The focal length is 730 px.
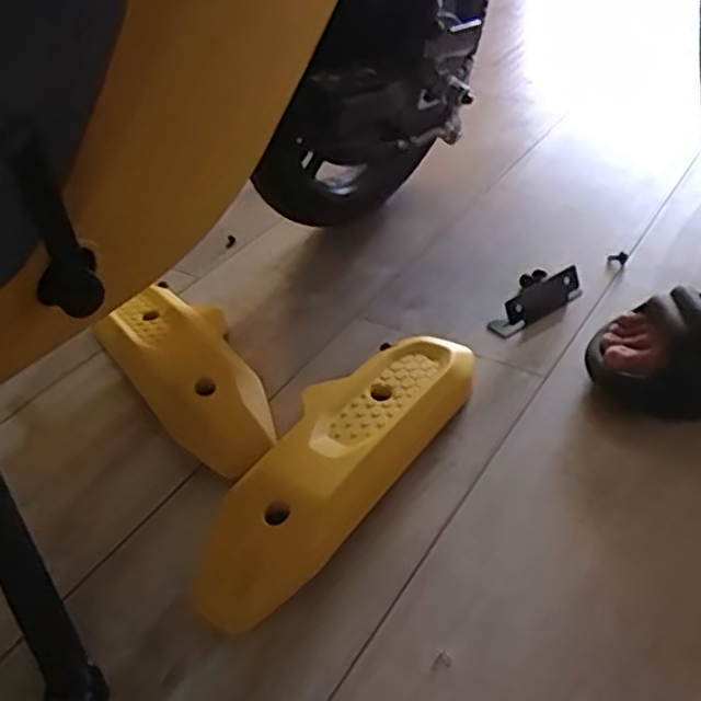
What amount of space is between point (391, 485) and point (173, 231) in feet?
0.787

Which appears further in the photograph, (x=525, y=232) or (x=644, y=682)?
(x=525, y=232)

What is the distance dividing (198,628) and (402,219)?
0.560m

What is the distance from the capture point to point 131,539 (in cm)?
53.6

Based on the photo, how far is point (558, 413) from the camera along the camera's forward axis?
1.957 feet

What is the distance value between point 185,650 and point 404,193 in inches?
24.12

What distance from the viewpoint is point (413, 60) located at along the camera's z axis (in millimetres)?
667

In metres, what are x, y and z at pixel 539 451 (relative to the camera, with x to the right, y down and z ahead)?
(0.148, 0.079, 0.567)

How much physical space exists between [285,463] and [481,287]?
1.077 feet

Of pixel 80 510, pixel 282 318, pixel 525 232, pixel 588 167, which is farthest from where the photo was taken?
pixel 588 167

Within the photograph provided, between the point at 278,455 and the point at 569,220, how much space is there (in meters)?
0.513

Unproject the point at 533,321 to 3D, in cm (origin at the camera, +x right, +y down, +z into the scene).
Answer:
(17.3, -2.7, 68.6)

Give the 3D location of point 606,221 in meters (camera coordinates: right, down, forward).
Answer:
(0.299, -0.151, 0.849)

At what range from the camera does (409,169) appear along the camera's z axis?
906 millimetres

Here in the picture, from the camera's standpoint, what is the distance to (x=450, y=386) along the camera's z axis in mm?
591

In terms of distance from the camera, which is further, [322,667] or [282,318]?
[282,318]

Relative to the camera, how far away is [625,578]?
1.561 ft

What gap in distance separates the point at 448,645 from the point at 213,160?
344 mm

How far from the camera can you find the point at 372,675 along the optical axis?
440 millimetres

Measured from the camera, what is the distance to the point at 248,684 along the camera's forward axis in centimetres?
44.2

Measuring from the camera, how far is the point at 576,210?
34.53 inches

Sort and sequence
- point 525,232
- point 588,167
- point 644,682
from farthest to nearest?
point 588,167, point 525,232, point 644,682

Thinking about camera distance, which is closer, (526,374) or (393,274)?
(526,374)
